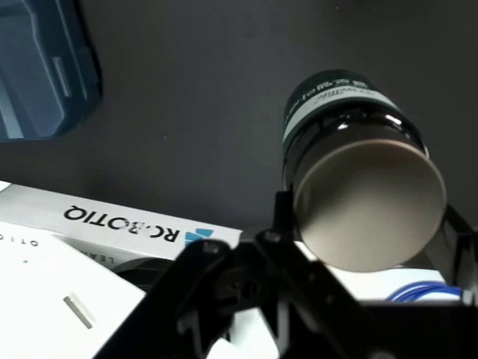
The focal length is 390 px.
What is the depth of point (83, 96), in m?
0.475
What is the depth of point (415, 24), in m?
0.466
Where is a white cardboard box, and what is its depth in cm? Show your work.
Position in the image: (117, 233)
Edges: (96, 260), (108, 203)
Size in the image = sqrt((108 - 96)^2 + (260 - 203)^2) = 58 px
Real size ≈ 8.6 cm
Distance = focal length * real size / size in the image = 390 * 8.6 / 58 = 57.8 cm
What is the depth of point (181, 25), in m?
0.479
